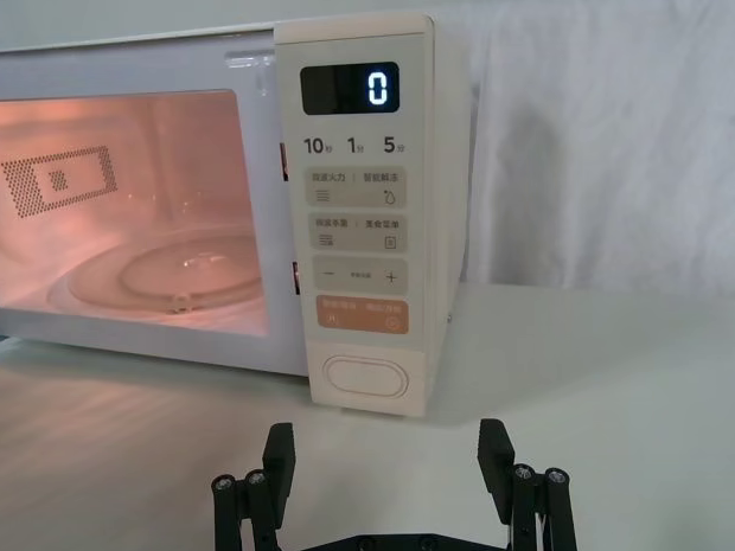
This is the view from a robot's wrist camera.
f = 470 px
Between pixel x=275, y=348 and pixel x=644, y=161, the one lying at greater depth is pixel x=644, y=161.
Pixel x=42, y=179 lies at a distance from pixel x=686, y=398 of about 616mm.
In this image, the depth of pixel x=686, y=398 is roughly 340mm.
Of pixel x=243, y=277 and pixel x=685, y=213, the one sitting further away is pixel x=685, y=213.
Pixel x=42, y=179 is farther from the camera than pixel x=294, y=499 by 205mm.
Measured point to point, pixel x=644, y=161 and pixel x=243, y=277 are 455mm apart.
